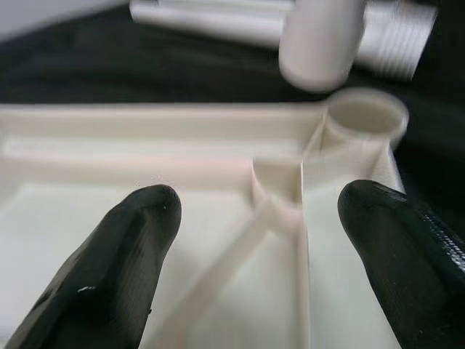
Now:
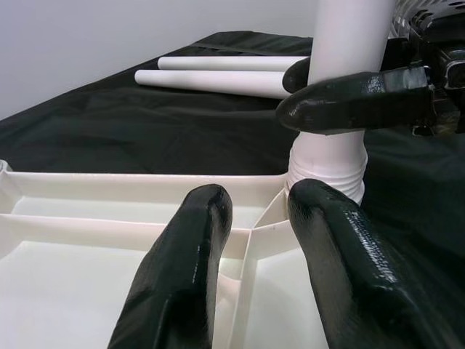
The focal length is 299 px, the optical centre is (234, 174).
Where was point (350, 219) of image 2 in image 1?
on the gripper
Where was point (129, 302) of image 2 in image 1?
on the gripper
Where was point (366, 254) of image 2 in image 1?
on the gripper
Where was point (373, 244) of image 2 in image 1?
on the gripper
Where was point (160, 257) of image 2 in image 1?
on the gripper
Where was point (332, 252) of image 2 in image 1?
on the gripper
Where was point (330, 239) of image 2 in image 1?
on the gripper
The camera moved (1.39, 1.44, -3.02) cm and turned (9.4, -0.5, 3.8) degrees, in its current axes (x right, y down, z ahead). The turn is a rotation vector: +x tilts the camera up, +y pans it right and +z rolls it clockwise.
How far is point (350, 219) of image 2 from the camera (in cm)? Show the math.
Same point in image 1: it moves with the camera, so can't triangulate
Depth by eye ≈ 6.9 cm
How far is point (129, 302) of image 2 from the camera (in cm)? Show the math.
Same point in image 1: it moves with the camera, so can't triangulate
Depth by eye ≈ 6.0 cm
